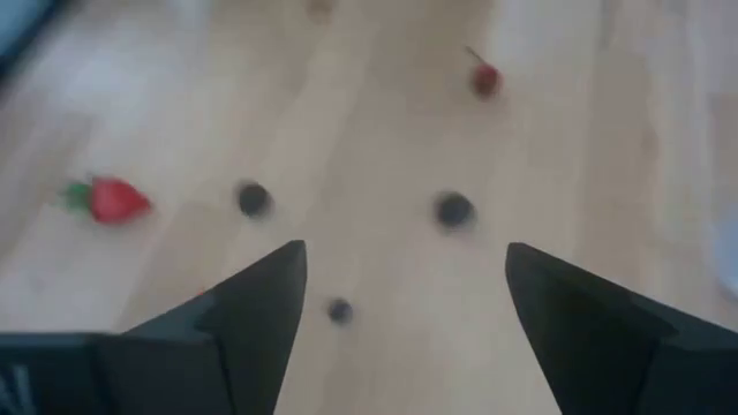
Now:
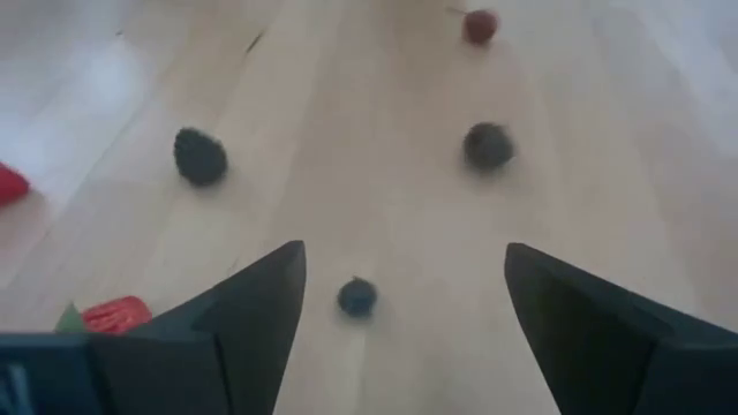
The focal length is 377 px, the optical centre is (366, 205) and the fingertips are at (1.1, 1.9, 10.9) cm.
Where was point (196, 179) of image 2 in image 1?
[247, 211]
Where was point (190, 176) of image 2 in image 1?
[243, 209]
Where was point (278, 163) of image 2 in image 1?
[304, 203]
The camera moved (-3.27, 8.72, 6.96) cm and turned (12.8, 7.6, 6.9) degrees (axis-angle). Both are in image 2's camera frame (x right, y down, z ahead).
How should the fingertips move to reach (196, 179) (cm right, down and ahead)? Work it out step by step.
In image 1: (247, 211)
Lens distortion: small
Without the rotation = (247, 211) rotated by (-12.8, -7.6, -6.9) degrees = (191, 319)
Parallax in y = 319 - 179 = 140 px
Pixels from centre = 319 - 205 = 114 px
Depth = (focal length * move down - pixels from centre * move ahead) / parallax = (377 * 8.72 - 114 * 6.96) / 140 = (3287.44 - 793.44) / 140 = 2494 / 140 = 17.8 cm
Right of the camera = (x - centre x) * depth / focal length = (196 - 366) * 17.8 / 377 = -8.0 cm
Down from the camera = (y - centre y) * depth / focal length = (179 - 205) * 17.8 / 377 = -1.2 cm
Offset = (right, down, depth) - fingertips = (-8.0, -1.2, 17.8) - (1.1, 1.9, 10.9) = (-9.1, -3.1, 6.9) cm
Between the fingers? no
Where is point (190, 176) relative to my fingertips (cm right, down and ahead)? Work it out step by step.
In image 1: (243, 209)
Lens distortion: small
Without the rotation = (243, 209) rotated by (-12.8, -7.6, -6.9) degrees = (186, 317)
Parallax in y = 317 - 176 = 141 px
Pixels from centre = 317 - 205 = 112 px
Depth = (focal length * move down - pixels from centre * move ahead) / parallax = (377 * 8.72 - 112 * 6.96) / 141 = (3287.44 - 779.52) / 141 = 2507.92 / 141 = 17.8 cm
Right of the camera = (x - centre x) * depth / focal length = (190 - 366) * 17.8 / 377 = -8.3 cm
Down from the camera = (y - centre y) * depth / focal length = (176 - 205) * 17.8 / 377 = -1.4 cm
Offset = (right, down, depth) - fingertips = (-8.3, -1.4, 17.8) - (1.1, 1.9, 10.9) = (-9.4, -3.3, 6.9) cm
Between the fingers? no
